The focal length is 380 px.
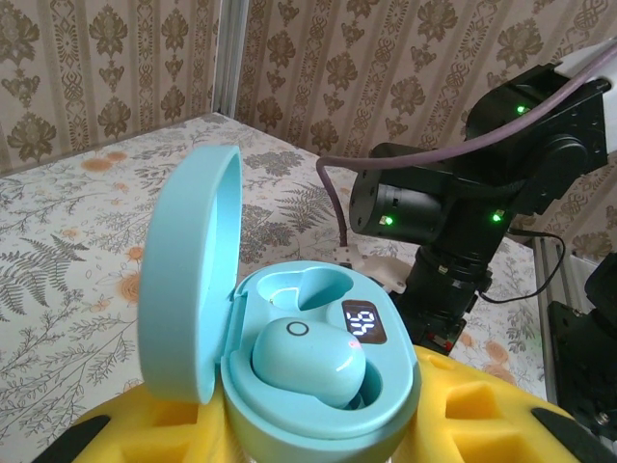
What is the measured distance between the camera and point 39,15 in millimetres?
481

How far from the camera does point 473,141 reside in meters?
0.244

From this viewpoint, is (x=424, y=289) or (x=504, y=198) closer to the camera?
(x=504, y=198)

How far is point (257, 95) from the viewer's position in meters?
0.853

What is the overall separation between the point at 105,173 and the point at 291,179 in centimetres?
29.3

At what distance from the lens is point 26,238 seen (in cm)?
41.1

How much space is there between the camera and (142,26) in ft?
2.032

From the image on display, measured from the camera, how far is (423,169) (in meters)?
0.257

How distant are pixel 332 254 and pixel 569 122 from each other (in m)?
0.334

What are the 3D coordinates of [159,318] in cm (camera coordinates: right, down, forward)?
(-2.3, 1.3, 5.8)

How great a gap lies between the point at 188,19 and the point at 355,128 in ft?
1.251

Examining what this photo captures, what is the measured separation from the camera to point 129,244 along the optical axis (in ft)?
1.450

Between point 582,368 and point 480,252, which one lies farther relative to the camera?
point 582,368

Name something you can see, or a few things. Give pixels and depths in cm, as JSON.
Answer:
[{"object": "table", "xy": [58, 289], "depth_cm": 36.9}, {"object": "lid", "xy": [188, 281], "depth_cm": 5.7}, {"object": "lit display", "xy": [361, 322], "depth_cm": 8.4}, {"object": "teal charging case", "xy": [313, 432], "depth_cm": 6.0}]

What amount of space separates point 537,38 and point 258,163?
0.500 m

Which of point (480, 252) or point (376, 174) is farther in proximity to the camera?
point (480, 252)

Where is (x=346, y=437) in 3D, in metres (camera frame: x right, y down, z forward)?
(0.006, 0.034, 0.061)

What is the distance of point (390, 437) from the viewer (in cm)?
6.3
